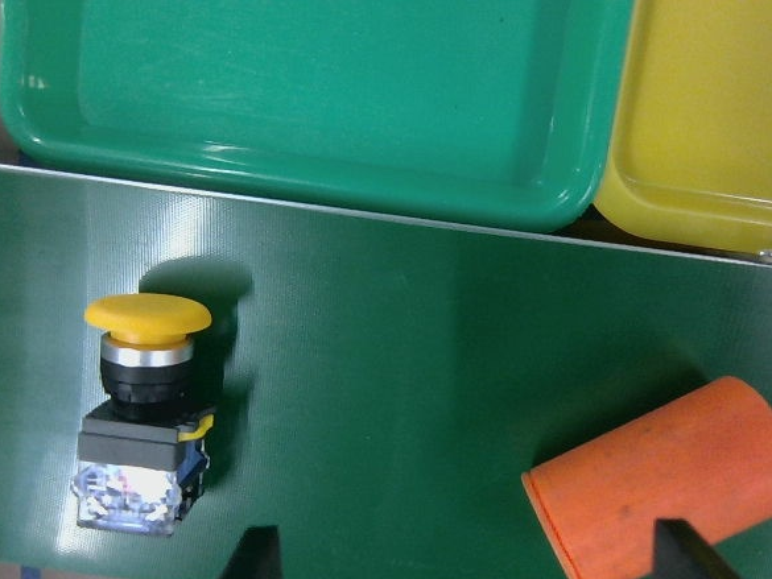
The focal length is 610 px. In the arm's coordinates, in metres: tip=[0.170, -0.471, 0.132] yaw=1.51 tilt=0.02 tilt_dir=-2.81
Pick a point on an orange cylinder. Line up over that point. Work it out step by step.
Orange cylinder: pixel (711, 459)
Going straight down, the gripper lands at: (450, 454)
Gap right in the picture ≈ 0.082 m
Gap up in the picture ≈ 0.007 m
Picture right, in the arm's axes = (cos(yaw), sin(yaw)) = (cos(1.51), sin(1.51)) = (0.061, 0.998)
Picture up, in the arm's axes = (-sin(yaw), cos(yaw)) = (-0.998, 0.061)
Move = gap right · picture right + gap up · picture up = 0.082 · (0.061, 0.998) + 0.007 · (-0.998, 0.061) = (-0.002, 0.082) m
Goal = tip + move = (0.170, -0.471) + (-0.002, 0.082) = (0.168, -0.389) m
Length of the move = √((-0.002)² + 0.082²) = 0.082 m
Lined up to begin with (within 0.02 m)? 0.082 ≥ 0.02, so no
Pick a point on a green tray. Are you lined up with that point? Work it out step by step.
Green tray: pixel (465, 111)
Going straight down, the gripper lands at: (450, 454)
Gap right in the picture ≈ 0.012 m
Gap up in the picture ≈ 0.135 m
Picture right, in the arm's axes = (cos(yaw), sin(yaw)) = (cos(1.51), sin(1.51)) = (0.061, 0.998)
Picture up, in the arm's axes = (-sin(yaw), cos(yaw)) = (-0.998, 0.061)
Move = gap right · picture right + gap up · picture up = 0.012 · (0.061, 0.998) + 0.135 · (-0.998, 0.061) = (-0.134, 0.020) m
Goal = tip + move = (0.170, -0.471) + (-0.134, 0.020) = (0.036, -0.451) m
Length of the move = √((-0.134)² + 0.020²) = 0.135 m
Lined up (within 0.02 m)? 0.135 ≥ 0.02, so no
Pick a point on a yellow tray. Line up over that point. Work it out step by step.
Yellow tray: pixel (723, 151)
Going straight down, the gripper lands at: (450, 454)
Gap right in the picture ≈ 0.127 m
Gap up in the picture ≈ 0.116 m
Picture right, in the arm's axes = (cos(yaw), sin(yaw)) = (cos(1.51), sin(1.51)) = (0.061, 0.998)
Picture up, in the arm's axes = (-sin(yaw), cos(yaw)) = (-0.998, 0.061)
Move = gap right · picture right + gap up · picture up = 0.127 · (0.061, 0.998) + 0.116 · (-0.998, 0.061) = (-0.108, 0.134) m
Goal = tip + move = (0.170, -0.471) + (-0.108, 0.134) = (0.062, -0.337) m
Length of the move = √((-0.108)² + 0.134²) = 0.172 m
Lined up to begin with (within 0.02 m)? 0.172 ≥ 0.02, so no
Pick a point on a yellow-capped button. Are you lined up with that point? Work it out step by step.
Yellow-capped button: pixel (137, 318)
Going straight down, the gripper lands at: (450, 454)
Gap right in the picture ≈ -0.100 m
Gap up in the picture ≈ 0.055 m
Picture right, in the arm's axes = (cos(yaw), sin(yaw)) = (cos(1.51), sin(1.51)) = (0.061, 0.998)
Picture up, in the arm's axes = (-sin(yaw), cos(yaw)) = (-0.998, 0.061)
Move = gap right · picture right + gap up · picture up = -0.100 · (0.061, 0.998) + 0.055 · (-0.998, 0.061) = (-0.061, -0.096) m
Goal = tip + move = (0.170, -0.471) + (-0.061, -0.096) = (0.109, -0.567) m
Length of the move = √((-0.061)² + (-0.096)²) = 0.114 m
Lined up (within 0.02 m)? 0.114 ≥ 0.02, so no
